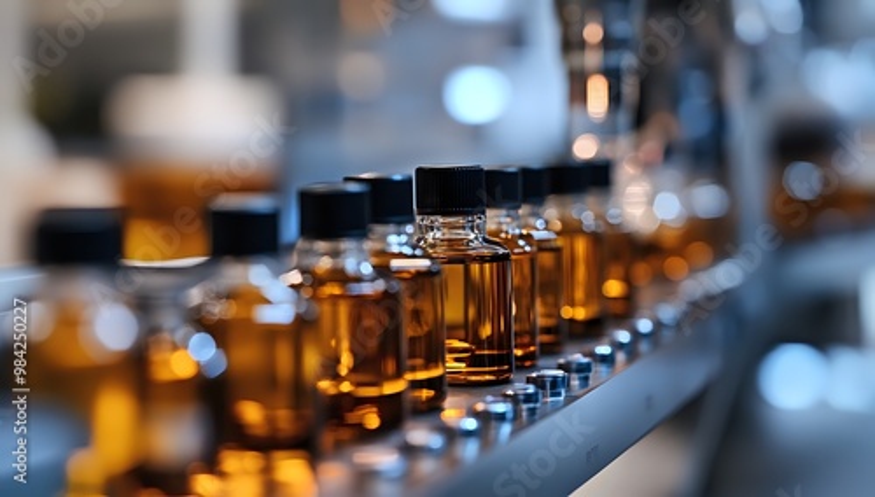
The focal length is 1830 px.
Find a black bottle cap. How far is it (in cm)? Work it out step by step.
Pixel: (77, 237)
Edge pixels: (34, 240), (121, 233)
Size in pixels = sqrt((121 - 34)^2 + (240 - 233)^2) = 87 px
Physical size ≈ 1.9 cm
Depth = focal length * physical size / size in pixels = 1830 * 1.9 / 87 = 40.0 cm
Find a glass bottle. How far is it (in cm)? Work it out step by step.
Pixel: (256, 342)
Edge pixels: (242, 195), (263, 478)
Size in pixels = sqrt((263 - 242)^2 + (478 - 195)^2) = 284 px
Physical size ≈ 6.5 cm
Depth = focal length * physical size / size in pixels = 1830 * 6.5 / 284 = 41.9 cm
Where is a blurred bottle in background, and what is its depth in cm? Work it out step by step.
Pixel: (413, 284)
Edge pixels: (384, 175), (438, 408)
Size in pixels = sqrt((438 - 384)^2 + (408 - 175)^2) = 239 px
Physical size ≈ 6.3 cm
Depth = focal length * physical size / size in pixels = 1830 * 6.3 / 239 = 48.2 cm
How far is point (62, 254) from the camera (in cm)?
40.5
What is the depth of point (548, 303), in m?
0.57
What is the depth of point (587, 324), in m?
0.61
